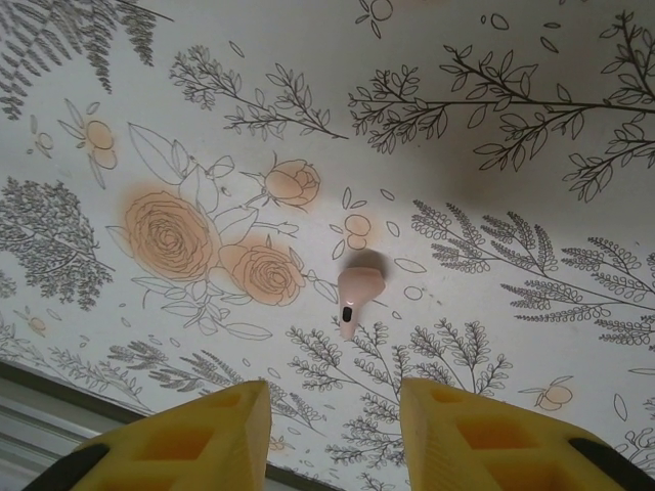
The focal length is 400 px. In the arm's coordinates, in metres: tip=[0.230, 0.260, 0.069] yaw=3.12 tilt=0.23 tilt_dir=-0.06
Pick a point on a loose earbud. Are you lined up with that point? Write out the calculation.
Loose earbud: pixel (358, 288)
Spot straight below the gripper: (364, 294)
Offset right in the picture ≈ -0.002 m
Offset up in the picture ≈ 0.002 m
Picture right, in the arm's axes = (cos(yaw), sin(yaw)) = (cos(3.12), sin(3.12)) = (-1.000, 0.022)
Picture up, in the arm's axes = (-sin(yaw), cos(yaw)) = (-0.022, -1.000)
Move = offset right × picture right + offset up × picture up = -0.002 × (-1.000, 0.022) + 0.002 × (-0.022, -1.000) = (0.002, -0.002) m
Target = tip + move = (0.230, 0.260) + (0.002, -0.002) = (0.232, 0.258) m
Distance to move = √(0.002² + (-0.002)²) = 0.003 m
Lined up (within 0.02 m)? 0.003 < 0.02, so yes
